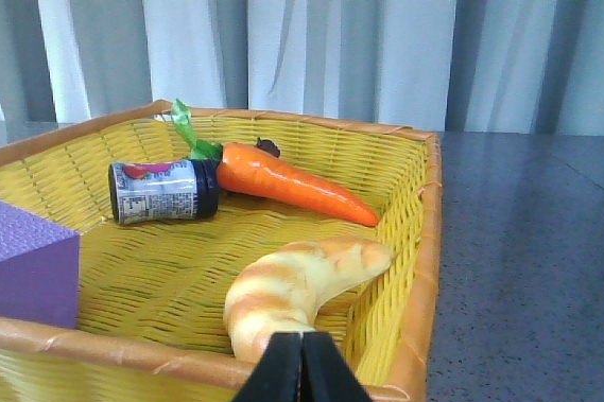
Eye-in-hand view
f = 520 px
[request] Pushing the yellow basket at (147, 370) rightward: does that bring it nearer the image centre?
[reply] yes
[request] If a radar at the camera scanned the scene, which of the purple block at (21, 257) or the small can at (174, 190) would give the longer echo delay?
[reply] the small can
[request] Suppose the camera faces due south. Is the purple block at (21, 257) on the east or west side of the small can at (174, 190)?
[reply] east
[request] Does reaching the purple block at (21, 257) with the camera take a longer move than reaching the toy carrot at (247, 170)?
[reply] no
[request] For someone looking through this camera's viewfinder, is the small can at (174, 190) on their left or right?
[reply] left
